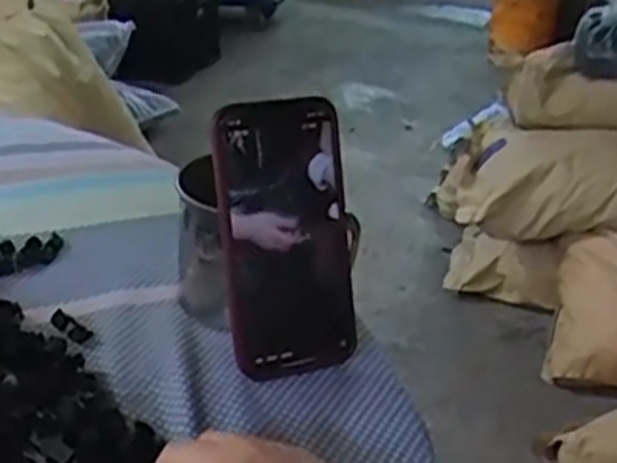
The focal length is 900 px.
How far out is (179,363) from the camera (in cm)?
53.5

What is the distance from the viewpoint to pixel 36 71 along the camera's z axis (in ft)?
7.44

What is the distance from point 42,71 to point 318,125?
6.239 ft

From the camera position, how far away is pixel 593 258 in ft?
6.23

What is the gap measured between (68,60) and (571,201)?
4.312 ft

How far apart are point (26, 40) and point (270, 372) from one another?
76.90 inches

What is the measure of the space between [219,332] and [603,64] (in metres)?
1.85

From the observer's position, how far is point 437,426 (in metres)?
1.80

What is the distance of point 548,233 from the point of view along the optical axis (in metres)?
2.07

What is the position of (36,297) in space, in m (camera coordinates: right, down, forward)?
(-0.179, 0.043, 0.587)

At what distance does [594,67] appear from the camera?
225.0 cm

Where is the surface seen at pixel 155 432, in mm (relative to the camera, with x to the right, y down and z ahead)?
(-82, 107, 478)

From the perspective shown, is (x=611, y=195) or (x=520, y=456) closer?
(x=520, y=456)

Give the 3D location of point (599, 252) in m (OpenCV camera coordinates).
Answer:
(0.609, 0.044, 1.898)

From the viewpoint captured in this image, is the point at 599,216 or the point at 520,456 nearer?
the point at 520,456

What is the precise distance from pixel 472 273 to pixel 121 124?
1015 mm

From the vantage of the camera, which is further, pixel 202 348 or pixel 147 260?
pixel 147 260

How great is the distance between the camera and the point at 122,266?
635mm

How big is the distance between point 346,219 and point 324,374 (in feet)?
0.31

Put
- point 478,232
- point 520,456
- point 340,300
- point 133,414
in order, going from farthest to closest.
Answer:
1. point 478,232
2. point 520,456
3. point 340,300
4. point 133,414

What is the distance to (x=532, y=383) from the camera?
187.8 centimetres

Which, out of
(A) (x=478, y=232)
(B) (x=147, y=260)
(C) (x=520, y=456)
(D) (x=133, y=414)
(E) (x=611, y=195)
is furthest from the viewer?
(A) (x=478, y=232)

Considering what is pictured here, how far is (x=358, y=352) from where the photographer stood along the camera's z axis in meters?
0.56
